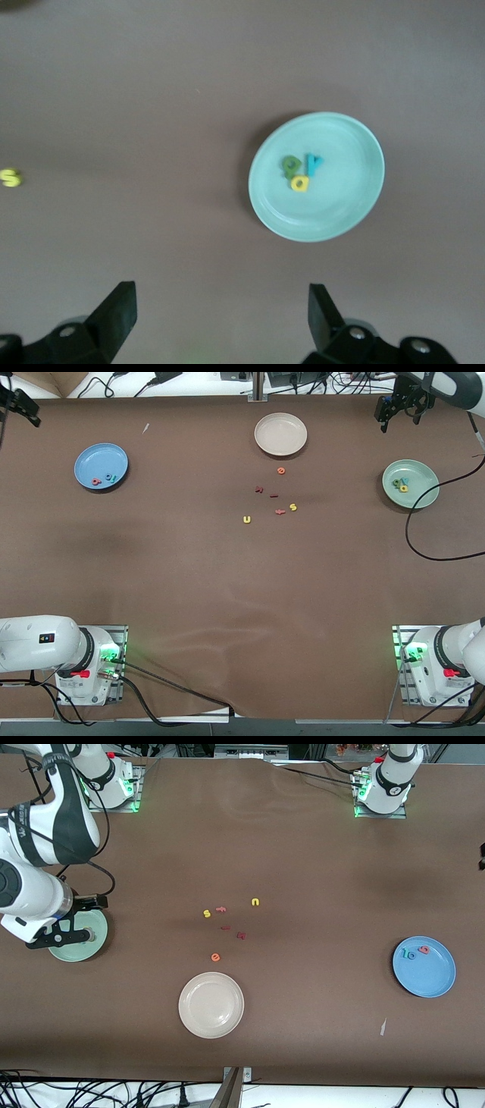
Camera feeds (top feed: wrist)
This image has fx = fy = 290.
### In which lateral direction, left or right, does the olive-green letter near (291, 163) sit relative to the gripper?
That's right.

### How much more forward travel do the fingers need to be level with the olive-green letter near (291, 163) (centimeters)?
Roughly 27.2 cm.

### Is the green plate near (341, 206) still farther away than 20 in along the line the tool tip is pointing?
no

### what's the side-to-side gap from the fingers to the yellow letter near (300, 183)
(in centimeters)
Should be 9.7 cm to the right.

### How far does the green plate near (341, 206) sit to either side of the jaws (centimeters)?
Maybe 16.7 cm to the right.

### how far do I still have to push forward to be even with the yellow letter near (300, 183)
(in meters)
0.280 m ahead.

